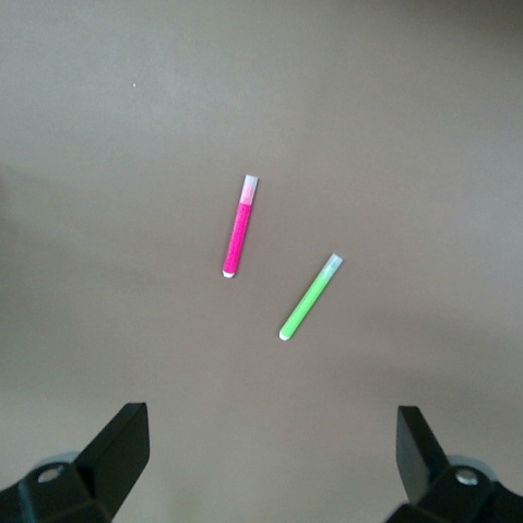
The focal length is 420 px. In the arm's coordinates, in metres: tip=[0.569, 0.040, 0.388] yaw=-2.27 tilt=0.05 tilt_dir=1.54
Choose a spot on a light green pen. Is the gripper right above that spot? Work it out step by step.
Light green pen: at (320, 282)
Where the gripper would land: (306, 264)
Offset right in the picture ≈ 0.019 m
Offset up in the picture ≈ -0.022 m
Picture right, in the arm's axes = (cos(yaw), sin(yaw)) = (cos(-2.27), sin(-2.27)) = (-0.644, -0.765)
Picture up, in the arm's axes = (-sin(yaw), cos(yaw)) = (0.765, -0.644)
Move = offset right × picture right + offset up × picture up = 0.019 × (-0.644, -0.765) + (-0.022) × (0.765, -0.644) = (-0.029, 0.000) m
New position = tip + move = (0.569, 0.040) + (-0.029, 0.000) = (0.540, 0.040) m
Distance to move = √((-0.029)² + 0.000²) = 0.029 m
Lined up (within 0.02 m)? 0.029 ≥ 0.02, so no
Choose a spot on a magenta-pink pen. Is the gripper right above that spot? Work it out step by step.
Magenta-pink pen: at (230, 265)
Where the gripper would land: (306, 264)
Offset right in the picture ≈ -0.097 m
Offset up in the picture ≈ 0.000 m
Picture right, in the arm's axes = (cos(yaw), sin(yaw)) = (cos(-2.27), sin(-2.27)) = (-0.644, -0.765)
Picture up, in the arm's axes = (-sin(yaw), cos(yaw)) = (0.765, -0.644)
Move = offset right × picture right + offset up × picture up = -0.097 × (-0.644, -0.765) + 0.000 × (0.765, -0.644) = (0.062, 0.074) m
New position = tip + move = (0.569, 0.040) + (0.062, 0.074) = (0.631, 0.114) m
Distance to move = √(0.062² + 0.074²) = 0.097 m
Lined up (within 0.02 m)? 0.097 ≥ 0.02, so no
